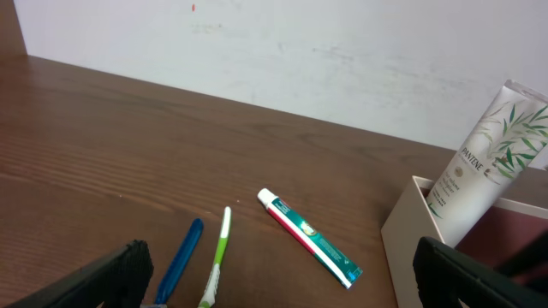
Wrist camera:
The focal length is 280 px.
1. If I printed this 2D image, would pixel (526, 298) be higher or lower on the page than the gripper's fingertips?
lower
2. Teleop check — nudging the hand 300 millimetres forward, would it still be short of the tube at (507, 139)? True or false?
false
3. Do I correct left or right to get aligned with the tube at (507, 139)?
right
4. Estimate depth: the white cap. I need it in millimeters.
342
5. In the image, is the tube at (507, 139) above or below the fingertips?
above
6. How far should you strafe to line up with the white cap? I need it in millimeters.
left: 13
